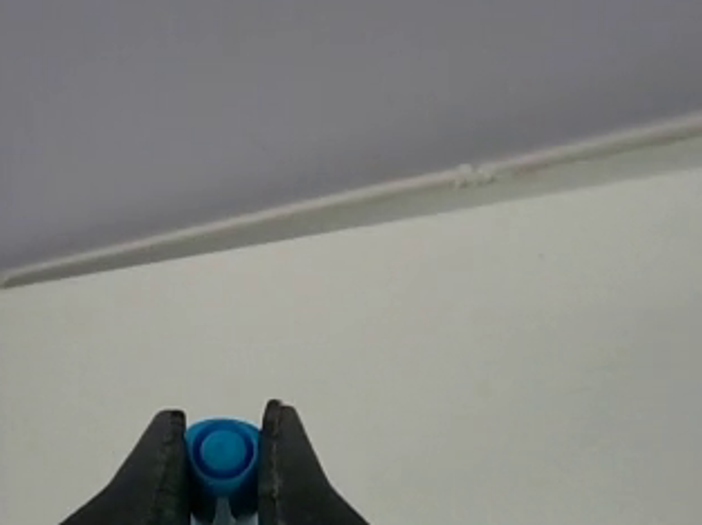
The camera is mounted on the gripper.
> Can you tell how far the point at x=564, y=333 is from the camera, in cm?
44 centimeters.
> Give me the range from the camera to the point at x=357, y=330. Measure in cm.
52 centimeters.
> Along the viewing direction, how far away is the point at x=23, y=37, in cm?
48 centimeters.
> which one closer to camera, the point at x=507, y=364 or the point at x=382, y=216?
The point at x=507, y=364.
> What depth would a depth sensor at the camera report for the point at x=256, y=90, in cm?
50 centimeters.
